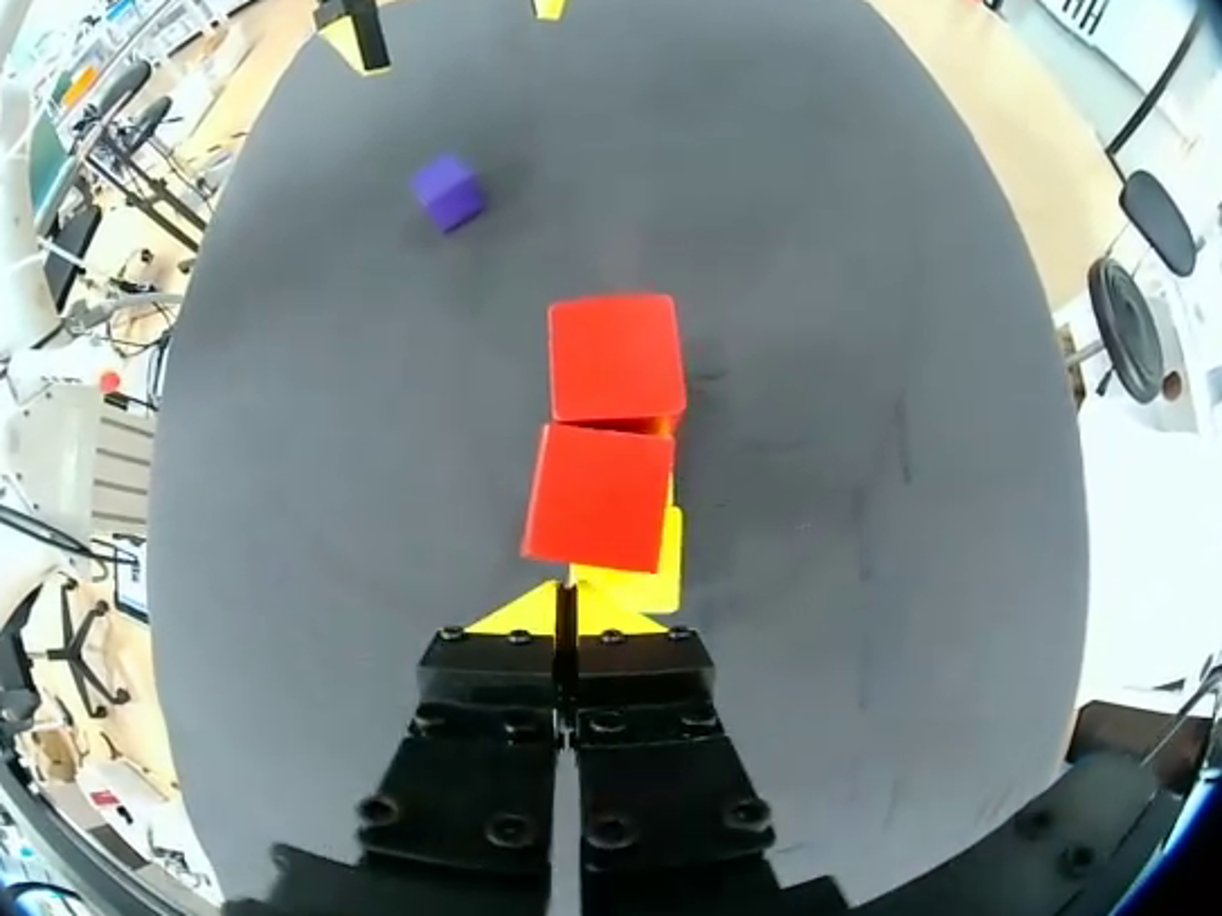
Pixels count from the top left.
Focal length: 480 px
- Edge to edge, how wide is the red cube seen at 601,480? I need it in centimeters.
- It's about 2.9 centimeters across.
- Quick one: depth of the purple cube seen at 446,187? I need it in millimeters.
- The depth is 236 millimeters.
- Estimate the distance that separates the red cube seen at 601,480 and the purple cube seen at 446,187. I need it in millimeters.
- About 209 millimeters, straight-line.
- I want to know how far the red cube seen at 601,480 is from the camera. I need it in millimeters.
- I'd say 103 millimeters.
